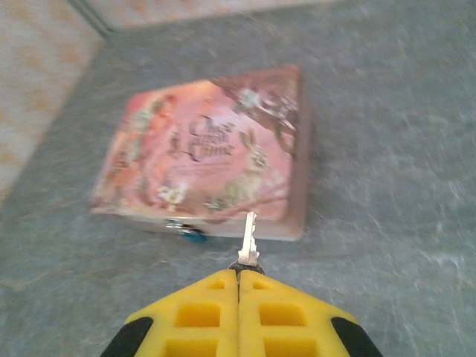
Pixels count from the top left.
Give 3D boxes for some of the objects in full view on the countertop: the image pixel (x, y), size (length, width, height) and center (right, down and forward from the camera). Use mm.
pink box: [203, 155], [243, 179, 87], [-37, -20, 361] mm

